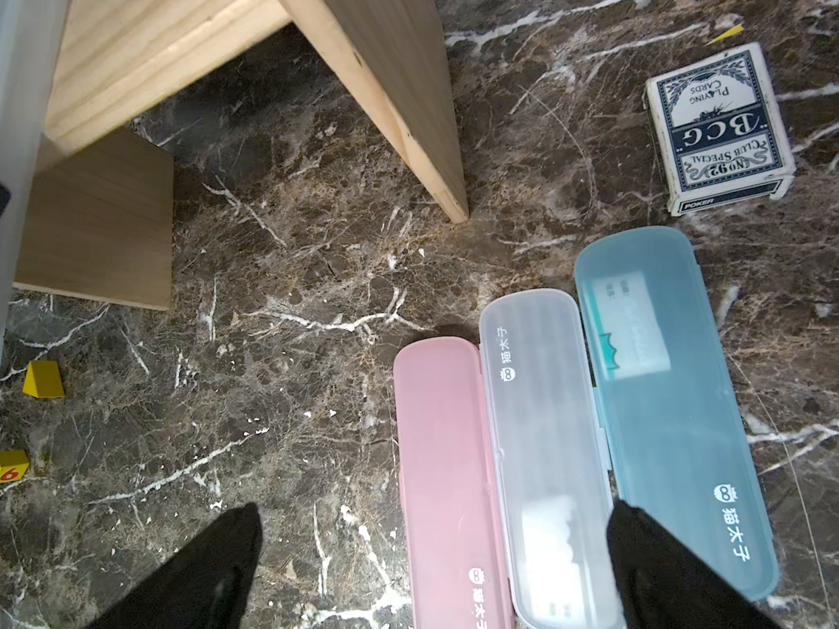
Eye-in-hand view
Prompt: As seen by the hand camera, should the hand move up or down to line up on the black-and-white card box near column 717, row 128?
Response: Up

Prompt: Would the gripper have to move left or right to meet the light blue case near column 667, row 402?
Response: Right

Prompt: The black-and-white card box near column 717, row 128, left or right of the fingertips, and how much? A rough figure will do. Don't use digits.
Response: Right: nineteen centimetres

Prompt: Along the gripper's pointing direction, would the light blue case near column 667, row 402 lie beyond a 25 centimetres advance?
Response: No

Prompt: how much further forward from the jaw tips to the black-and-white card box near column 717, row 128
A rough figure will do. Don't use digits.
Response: Twenty-one centimetres

